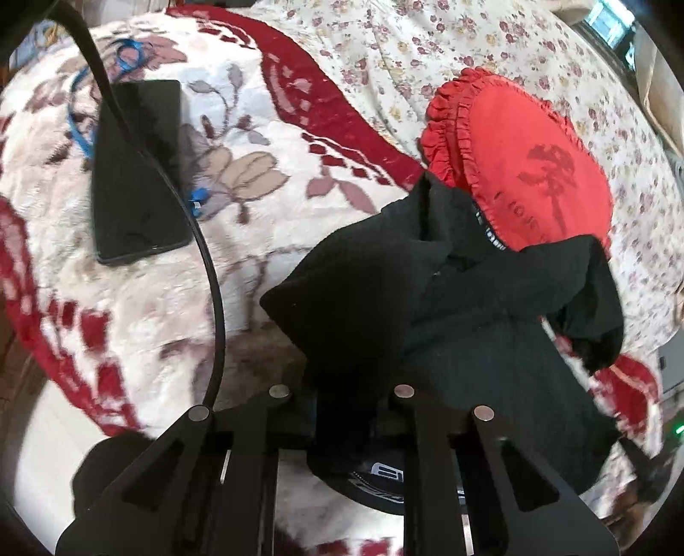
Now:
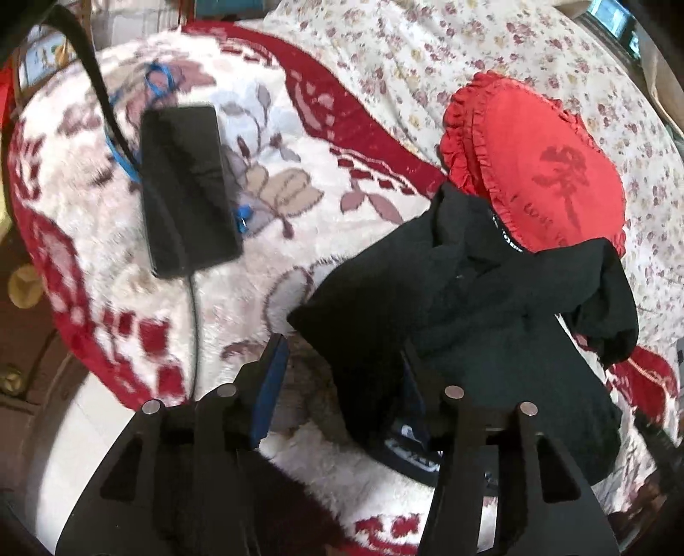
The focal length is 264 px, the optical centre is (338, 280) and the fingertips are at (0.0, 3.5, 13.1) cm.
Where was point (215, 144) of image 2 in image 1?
[175, 121]
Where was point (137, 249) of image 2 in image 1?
[85, 232]
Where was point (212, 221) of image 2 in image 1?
[163, 203]
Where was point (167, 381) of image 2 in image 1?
[106, 380]
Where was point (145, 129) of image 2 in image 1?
[107, 104]
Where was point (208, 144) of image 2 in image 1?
[168, 121]
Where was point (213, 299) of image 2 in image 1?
[155, 289]
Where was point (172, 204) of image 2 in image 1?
[123, 184]
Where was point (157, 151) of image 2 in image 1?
[115, 126]
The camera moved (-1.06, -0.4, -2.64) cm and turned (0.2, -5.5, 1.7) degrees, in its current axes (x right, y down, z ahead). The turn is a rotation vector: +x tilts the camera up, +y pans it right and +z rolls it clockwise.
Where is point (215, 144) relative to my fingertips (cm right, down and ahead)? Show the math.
In image 1: (175, 121)
Lens distortion: too large to triangulate
Depth ≈ 19.2 cm
Right of the camera ≈ -10.9 cm
Down from the camera ≈ -11.9 cm
From the fingertips = (right, down, depth) - fingertips = (-10.9, -11.9, 19.2) - (0.0, 3.5, 13.1) = (-10.9, -15.4, 6.1) cm
Between the fingers? no
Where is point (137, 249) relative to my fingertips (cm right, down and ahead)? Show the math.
In image 1: (85, 232)
Lens distortion: too large to triangulate
Depth ≈ 16.9 cm
Right of the camera ≈ -16.6 cm
Down from the camera ≈ -2.5 cm
From the fingertips = (right, down, depth) - fingertips = (-16.6, -2.5, 16.9) - (0.0, 3.5, 13.1) = (-16.6, -6.0, 3.8) cm
Between the fingers? no
